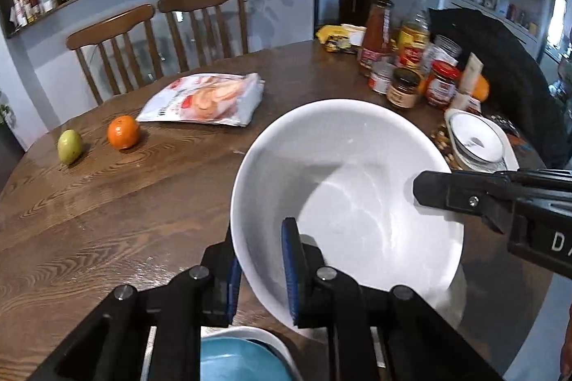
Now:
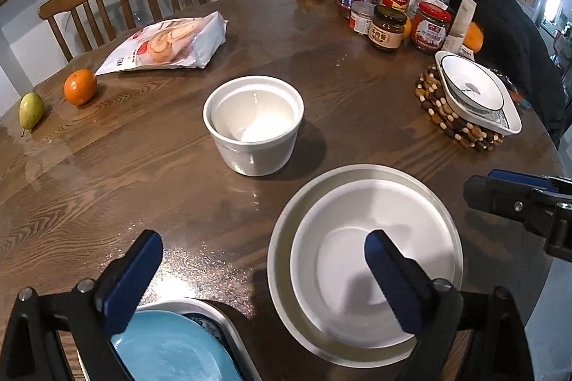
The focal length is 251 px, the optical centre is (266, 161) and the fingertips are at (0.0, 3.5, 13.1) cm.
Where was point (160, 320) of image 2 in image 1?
[228, 346]
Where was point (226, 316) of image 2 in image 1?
[283, 343]
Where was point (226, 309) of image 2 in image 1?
[279, 338]
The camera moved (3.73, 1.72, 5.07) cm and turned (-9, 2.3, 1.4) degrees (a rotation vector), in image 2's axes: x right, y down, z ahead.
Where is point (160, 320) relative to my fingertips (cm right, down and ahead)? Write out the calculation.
In image 1: (228, 346)
Lens distortion: too large to triangulate
Estimated depth ≈ 13.9 cm
Right of the camera ≈ -7.5 cm
Down from the camera ≈ 11.2 cm
Offset = (right, down, depth) - fingertips = (-7.5, 11.2, 13.9) - (0.0, 3.5, 13.1) = (-7.5, 7.7, 0.8) cm
Between the fingers? no
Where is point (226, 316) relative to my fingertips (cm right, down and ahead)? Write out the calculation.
In image 1: (283, 343)
Lens distortion: too large to triangulate
Estimated depth ≈ 15.4 cm
Right of the camera ≈ -2.9 cm
Down from the camera ≈ 11.1 cm
Offset = (right, down, depth) - fingertips = (-2.9, 11.1, 15.4) - (0.0, 3.5, 13.1) = (-2.9, 7.6, 2.3) cm
Between the fingers? no
